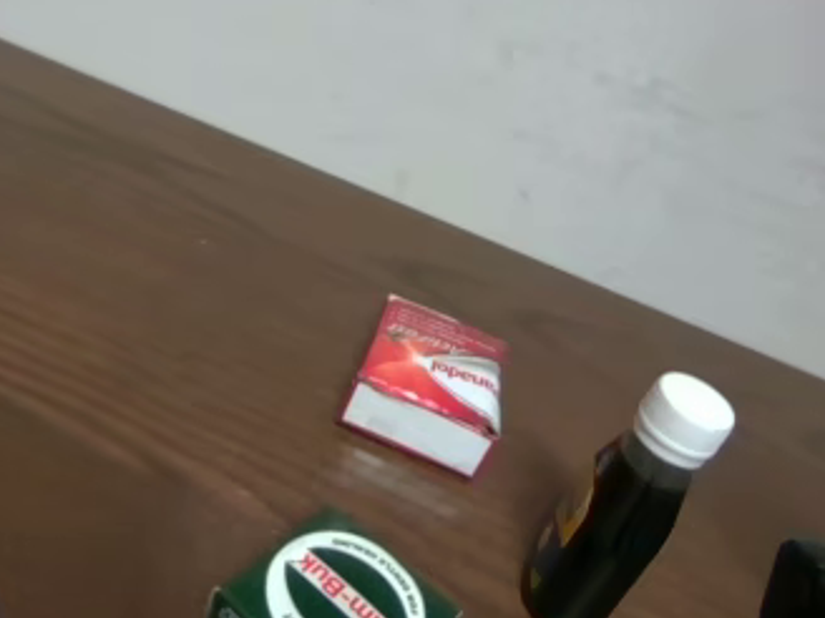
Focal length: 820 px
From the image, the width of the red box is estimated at 7 cm.
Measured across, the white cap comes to 3 cm.
